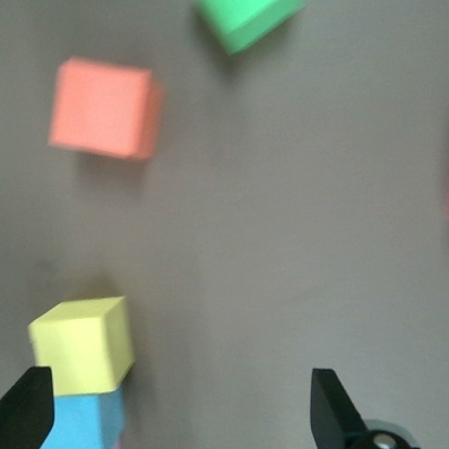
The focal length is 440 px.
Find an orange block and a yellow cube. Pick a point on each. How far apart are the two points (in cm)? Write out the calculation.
Orange block: at (106, 109), depth ≈ 32.0 cm
Yellow cube: at (81, 338), depth ≈ 34.2 cm
Gap in the image plane ≈ 17.5 cm
Depth gap = 34.2 − 32.0 = 2.2 cm
Straight-line distance = √(gap in the image plane² + depth gap²) = √(17.5² + 2.2²) = 17.6 cm
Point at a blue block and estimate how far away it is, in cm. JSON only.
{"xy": [88, 425], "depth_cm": 35.1}
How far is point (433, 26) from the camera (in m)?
0.35
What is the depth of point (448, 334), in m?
0.37
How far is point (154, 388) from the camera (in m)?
0.40
